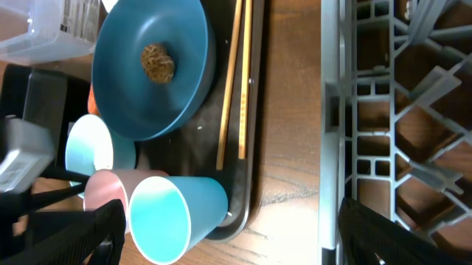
If you counted objects on each side of the photo's vertical midline, which side's count, left or right, would include the pink cup?
Answer:
Left
For the shortest reach from an image edge to the blue plate at (146, 107), should the arm enter from the left or right edge?
Answer:
Left
Which side, left or right, should the arm veer to deliberately nudge the blue plate at (146, 107)?
Answer:
Left
Tapping the pink cup on its left edge sends it which way, away from the centre or toward the centre of the image?
Answer:
Toward the centre
